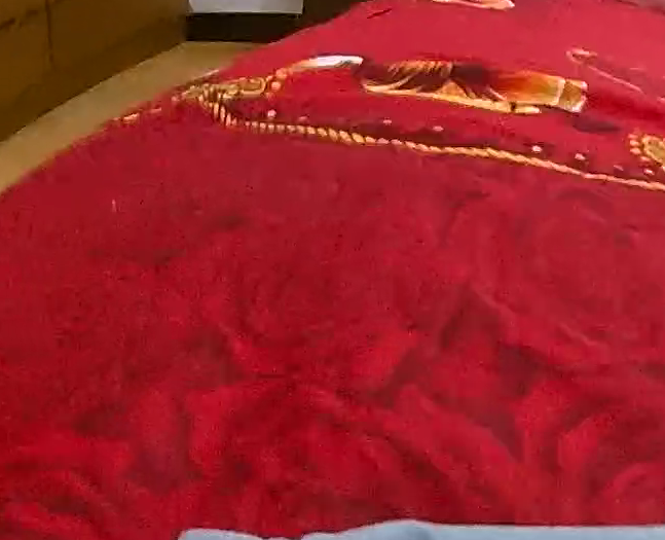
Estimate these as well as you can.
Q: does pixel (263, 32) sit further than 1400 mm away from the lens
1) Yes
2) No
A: 1
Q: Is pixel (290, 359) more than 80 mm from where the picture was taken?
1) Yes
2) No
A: 1
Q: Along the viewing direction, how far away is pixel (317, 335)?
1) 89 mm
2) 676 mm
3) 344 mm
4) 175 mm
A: 4
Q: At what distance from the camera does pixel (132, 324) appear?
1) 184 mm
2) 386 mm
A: 1
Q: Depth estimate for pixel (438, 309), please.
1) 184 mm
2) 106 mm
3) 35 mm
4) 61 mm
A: 1
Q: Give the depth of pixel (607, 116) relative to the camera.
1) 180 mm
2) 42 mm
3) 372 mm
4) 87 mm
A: 3
